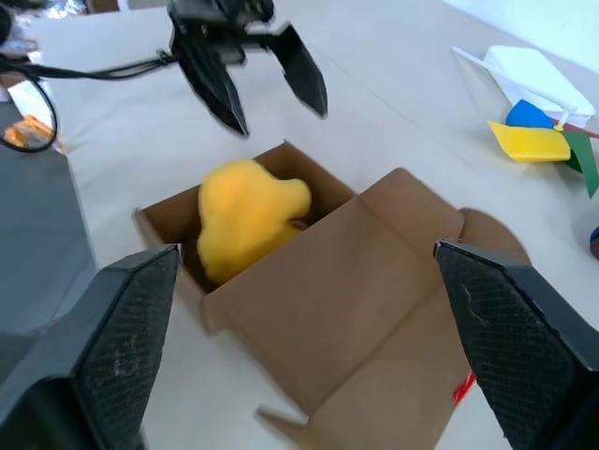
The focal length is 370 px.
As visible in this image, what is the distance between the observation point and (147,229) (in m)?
0.26

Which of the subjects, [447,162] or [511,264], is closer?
[511,264]

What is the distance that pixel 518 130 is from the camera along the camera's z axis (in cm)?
40.9

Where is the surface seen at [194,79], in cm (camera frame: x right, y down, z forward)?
(-7.0, -10.3, 26.0)

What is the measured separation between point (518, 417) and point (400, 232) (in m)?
0.20

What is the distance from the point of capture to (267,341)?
20.8cm

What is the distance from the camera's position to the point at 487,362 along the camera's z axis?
0.254 feet

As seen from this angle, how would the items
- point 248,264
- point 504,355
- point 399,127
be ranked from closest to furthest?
point 504,355, point 248,264, point 399,127

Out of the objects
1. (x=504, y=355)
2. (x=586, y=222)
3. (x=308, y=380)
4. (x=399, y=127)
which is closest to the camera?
(x=504, y=355)

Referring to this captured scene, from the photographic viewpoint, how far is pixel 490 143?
441 mm

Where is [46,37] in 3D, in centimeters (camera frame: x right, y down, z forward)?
(-37.1, -28.2, 55.0)

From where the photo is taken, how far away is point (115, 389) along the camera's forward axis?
6.4cm

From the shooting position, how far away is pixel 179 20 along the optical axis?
0.812ft

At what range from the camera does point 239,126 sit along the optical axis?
0.27m

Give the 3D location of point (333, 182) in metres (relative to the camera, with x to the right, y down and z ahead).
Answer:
(0.032, -0.034, 0.293)

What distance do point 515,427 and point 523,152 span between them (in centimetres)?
41.2

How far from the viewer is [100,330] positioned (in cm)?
6.0

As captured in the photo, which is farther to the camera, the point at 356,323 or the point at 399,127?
the point at 399,127

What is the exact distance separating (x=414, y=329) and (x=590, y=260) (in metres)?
0.22

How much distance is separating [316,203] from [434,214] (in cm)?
9.7

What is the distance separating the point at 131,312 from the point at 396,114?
0.46m

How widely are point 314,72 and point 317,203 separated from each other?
0.340 ft
